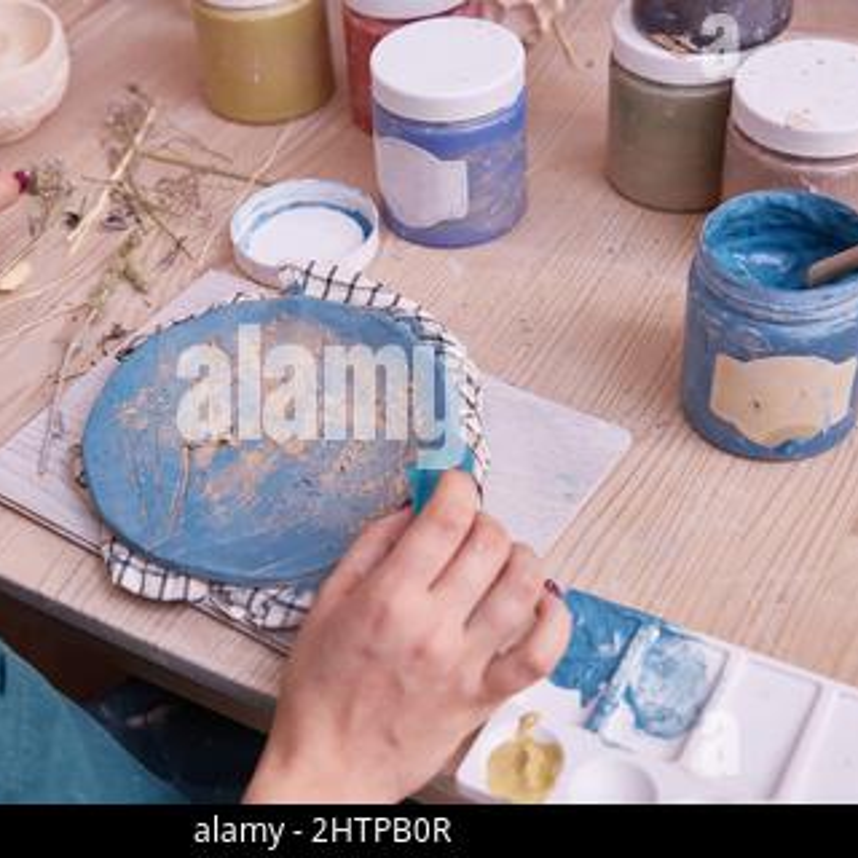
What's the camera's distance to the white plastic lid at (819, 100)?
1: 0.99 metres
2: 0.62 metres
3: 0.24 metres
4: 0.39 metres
1
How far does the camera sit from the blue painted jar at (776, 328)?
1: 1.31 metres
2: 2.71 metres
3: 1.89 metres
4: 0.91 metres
4
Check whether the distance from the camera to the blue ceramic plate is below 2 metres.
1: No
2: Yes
2
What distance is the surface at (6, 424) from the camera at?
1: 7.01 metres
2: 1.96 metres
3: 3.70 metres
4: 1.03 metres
4
